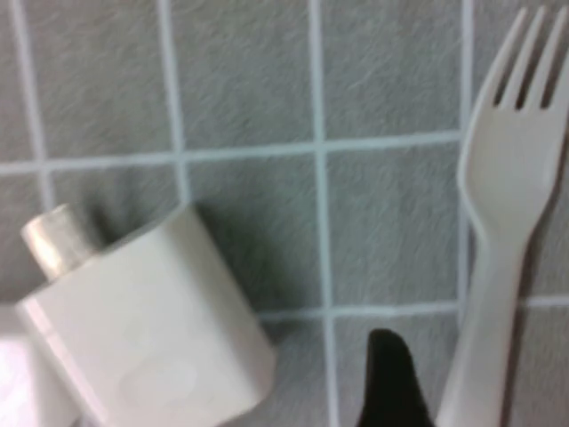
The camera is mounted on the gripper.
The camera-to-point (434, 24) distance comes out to 0.155 m.
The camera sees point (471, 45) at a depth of 0.156 m.
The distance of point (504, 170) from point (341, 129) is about 0.050 m.
